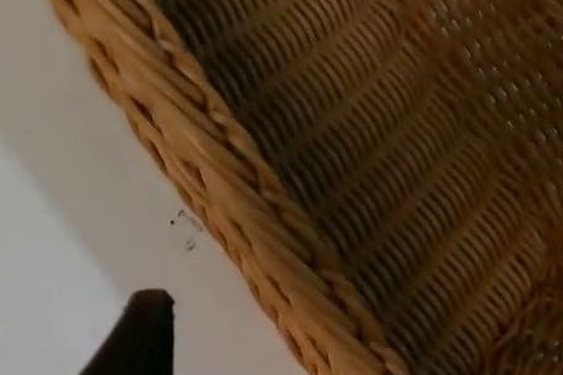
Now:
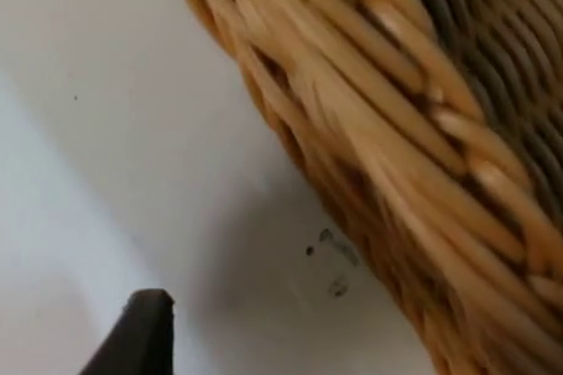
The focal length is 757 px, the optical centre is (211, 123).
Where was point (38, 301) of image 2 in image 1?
[13, 262]
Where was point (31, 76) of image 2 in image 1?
[4, 132]
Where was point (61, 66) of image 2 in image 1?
[21, 126]
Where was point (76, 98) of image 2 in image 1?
[31, 145]
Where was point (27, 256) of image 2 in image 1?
[5, 236]
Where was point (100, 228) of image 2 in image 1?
[48, 221]
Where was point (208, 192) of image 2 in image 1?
[113, 200]
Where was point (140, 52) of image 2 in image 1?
[68, 118]
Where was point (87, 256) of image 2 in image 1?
[41, 237]
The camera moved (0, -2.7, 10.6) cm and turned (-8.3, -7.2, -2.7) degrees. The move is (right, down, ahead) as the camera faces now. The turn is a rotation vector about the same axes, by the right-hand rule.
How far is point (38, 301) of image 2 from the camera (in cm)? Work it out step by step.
Same point in image 1: (13, 262)
Lens distortion: small
Corrected for the turn = (13, 262) rotated by (8.3, 7.2, 2.7) degrees = (111, 142)
Parallax in y = 142 - 301 = -159 px
Pixels from centre = 142 - 123 = 19 px
Depth = (focal length * move down - pixels from centre * move ahead) / parallax = (757 * (-2.7) - 19 * 10.6) / (-159) = (-2043.9 - 201.4) / (-159) = -2245.3 / (-159) = 14.1 cm
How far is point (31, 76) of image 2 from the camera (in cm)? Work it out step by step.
Same point in image 1: (4, 132)
Lens distortion: small
Corrected for the turn = (4, 132) rotated by (8.3, 7.2, 2.7) degrees = (104, 15)
Parallax in x = 104 - 31 = 73 px
Pixels from centre = 104 - 211 = -107 px
Depth = (focal length * move right - pixels from centre * move ahead) / parallax = (757 * 0 - (-107) * 10.6) / 73 = (0 - (-1134.2)) / 73 = 1134.2 / 73 = 15.5 cm
